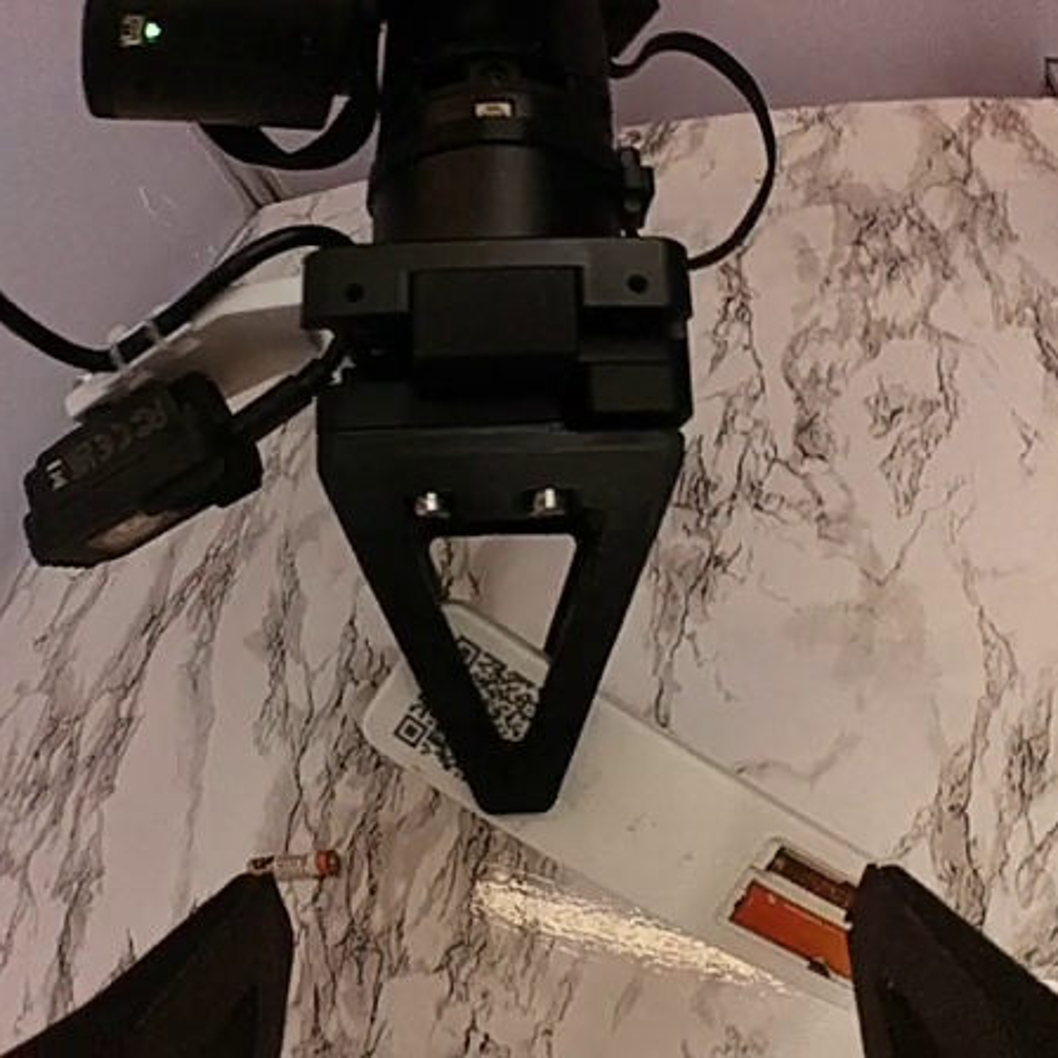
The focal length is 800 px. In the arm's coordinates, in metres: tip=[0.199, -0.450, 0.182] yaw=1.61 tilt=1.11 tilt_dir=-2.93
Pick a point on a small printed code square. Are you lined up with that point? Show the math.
Small printed code square: pixel (511, 697)
Where the gripper would land, going straight down: (753, 979)
Offset right in the picture ≈ -0.024 m
Offset up in the picture ≈ 0.051 m
Picture right, in the arm's axes = (cos(yaw), sin(yaw)) = (cos(1.61), sin(1.61)) = (-0.039, 0.999)
Picture up, in the arm's axes = (-sin(yaw), cos(yaw)) = (-0.999, -0.039)
Move = offset right * picture right + offset up * picture up = -0.024 * (-0.039, 0.999) + 0.051 * (-0.999, -0.039) = (-0.050, -0.026) m
New position = tip + move = (0.199, -0.450) + (-0.050, -0.026) = (0.149, -0.476) m
Length of the move = sqrt((-0.050)^2 + (-0.026)^2) = 0.056 m
Lined up (within 0.02 m)? 0.056 >= 0.02, so no
